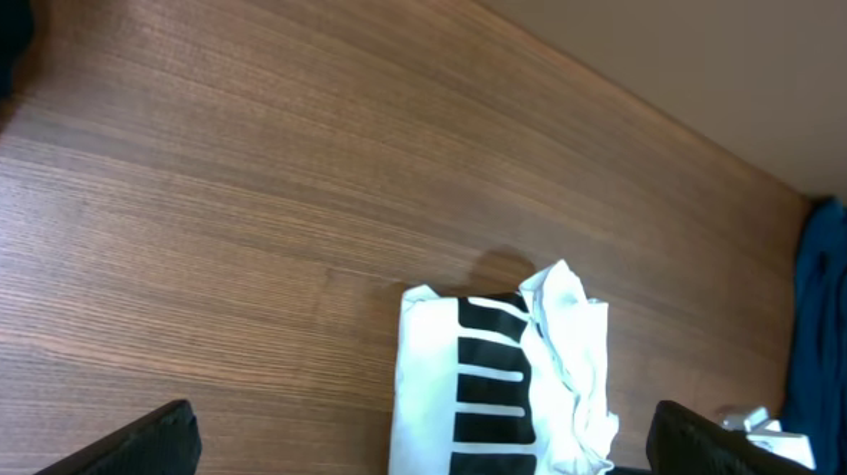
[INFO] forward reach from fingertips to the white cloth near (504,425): 20.5 cm.
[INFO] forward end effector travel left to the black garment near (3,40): 23.1 cm.
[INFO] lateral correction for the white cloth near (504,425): Right.
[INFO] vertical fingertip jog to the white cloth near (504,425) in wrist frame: Down by 21.0 cm.
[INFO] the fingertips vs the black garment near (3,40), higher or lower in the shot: Lower.
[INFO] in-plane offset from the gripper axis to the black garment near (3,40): Left by 25.0 cm; up by 6.8 cm.
